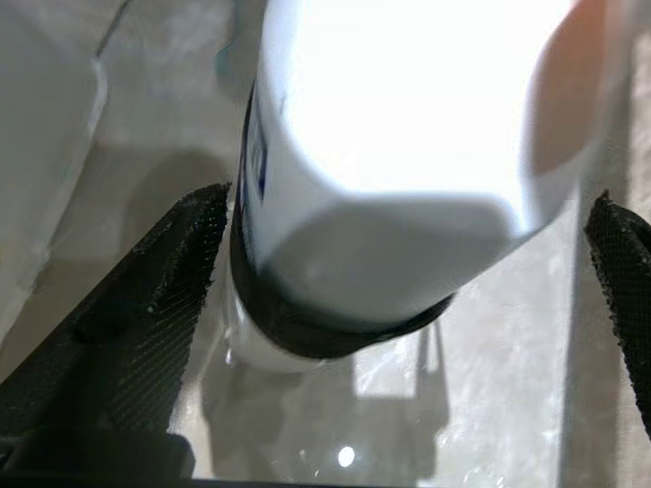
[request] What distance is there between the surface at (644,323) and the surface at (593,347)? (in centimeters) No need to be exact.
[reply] 24 centimeters
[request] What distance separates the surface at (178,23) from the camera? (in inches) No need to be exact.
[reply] 13 inches
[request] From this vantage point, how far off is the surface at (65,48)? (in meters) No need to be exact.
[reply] 0.31 meters
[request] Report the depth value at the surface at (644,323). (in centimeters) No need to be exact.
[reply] 9 centimeters
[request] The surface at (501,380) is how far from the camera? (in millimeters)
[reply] 310 millimeters
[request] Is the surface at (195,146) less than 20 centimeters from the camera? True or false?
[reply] false
